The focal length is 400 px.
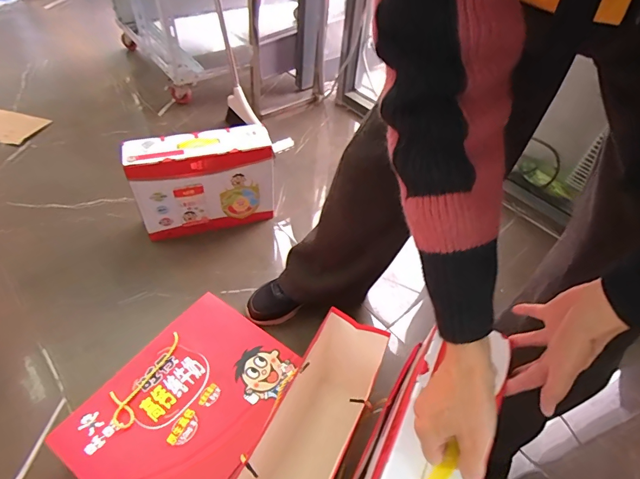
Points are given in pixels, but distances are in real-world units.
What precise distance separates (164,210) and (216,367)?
1.407 ft

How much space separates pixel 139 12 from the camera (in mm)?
1406

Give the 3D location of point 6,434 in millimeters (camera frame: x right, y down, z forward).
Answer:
(-559, 348, 716)

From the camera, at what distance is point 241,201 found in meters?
1.022

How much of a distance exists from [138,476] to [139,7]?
1.448 m

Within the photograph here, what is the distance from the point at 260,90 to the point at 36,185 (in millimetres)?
793

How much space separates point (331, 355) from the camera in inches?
31.22

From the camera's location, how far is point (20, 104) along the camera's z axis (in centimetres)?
141.1

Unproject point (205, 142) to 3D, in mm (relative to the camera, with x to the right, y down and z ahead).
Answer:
(-263, -222, 919)

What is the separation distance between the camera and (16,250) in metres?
1.003

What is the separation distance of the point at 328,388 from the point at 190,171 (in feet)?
1.823

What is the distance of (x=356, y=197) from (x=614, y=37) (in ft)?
1.180

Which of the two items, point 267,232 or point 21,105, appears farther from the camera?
point 21,105

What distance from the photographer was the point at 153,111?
1.401 meters

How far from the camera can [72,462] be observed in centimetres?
60.3

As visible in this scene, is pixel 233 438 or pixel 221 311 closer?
pixel 233 438

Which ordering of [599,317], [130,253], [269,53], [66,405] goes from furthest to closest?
[269,53], [130,253], [66,405], [599,317]

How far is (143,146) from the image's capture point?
35.12 inches

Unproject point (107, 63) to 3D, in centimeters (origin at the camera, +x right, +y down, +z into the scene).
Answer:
(-93.0, -76.9, 175.3)

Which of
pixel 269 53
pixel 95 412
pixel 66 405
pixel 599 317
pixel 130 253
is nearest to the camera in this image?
pixel 599 317

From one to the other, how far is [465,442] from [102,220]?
103.5 centimetres

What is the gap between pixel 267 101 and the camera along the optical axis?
1559 mm

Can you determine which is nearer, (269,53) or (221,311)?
(221,311)
